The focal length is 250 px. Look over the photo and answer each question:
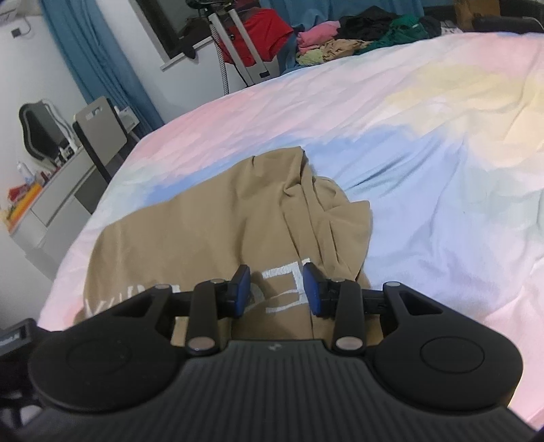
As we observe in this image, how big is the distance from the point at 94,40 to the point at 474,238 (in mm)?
2242

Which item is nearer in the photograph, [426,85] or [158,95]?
[426,85]

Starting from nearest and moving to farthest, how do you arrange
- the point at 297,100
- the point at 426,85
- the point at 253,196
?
1. the point at 253,196
2. the point at 426,85
3. the point at 297,100

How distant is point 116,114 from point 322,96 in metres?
1.433

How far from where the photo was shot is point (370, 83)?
1.198ft

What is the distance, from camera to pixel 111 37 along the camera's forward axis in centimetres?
122.4

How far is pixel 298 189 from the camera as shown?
0.600ft

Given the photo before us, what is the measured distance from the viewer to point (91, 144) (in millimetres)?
1041

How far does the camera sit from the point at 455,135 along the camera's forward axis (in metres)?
0.221

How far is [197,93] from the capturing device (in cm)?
162.9

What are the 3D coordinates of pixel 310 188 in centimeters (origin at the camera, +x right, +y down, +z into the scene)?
(2.4, -1.7, 18.1)

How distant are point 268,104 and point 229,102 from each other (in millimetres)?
142

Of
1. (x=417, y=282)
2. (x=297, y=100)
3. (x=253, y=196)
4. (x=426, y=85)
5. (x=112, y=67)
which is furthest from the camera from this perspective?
(x=112, y=67)

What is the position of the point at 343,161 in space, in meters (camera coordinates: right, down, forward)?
(0.070, -0.053, 0.255)

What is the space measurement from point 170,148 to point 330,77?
1.169ft

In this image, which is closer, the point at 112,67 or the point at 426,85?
the point at 426,85

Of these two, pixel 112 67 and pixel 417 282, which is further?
pixel 112 67

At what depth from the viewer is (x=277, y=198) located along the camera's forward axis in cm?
17.8

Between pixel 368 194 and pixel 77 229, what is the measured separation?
132.7cm

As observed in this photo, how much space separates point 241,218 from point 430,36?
1.196m

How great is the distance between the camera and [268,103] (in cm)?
44.4

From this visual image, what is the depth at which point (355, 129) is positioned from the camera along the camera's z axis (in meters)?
0.288

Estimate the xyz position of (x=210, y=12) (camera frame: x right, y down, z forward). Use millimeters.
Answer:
(-279, -838, 790)
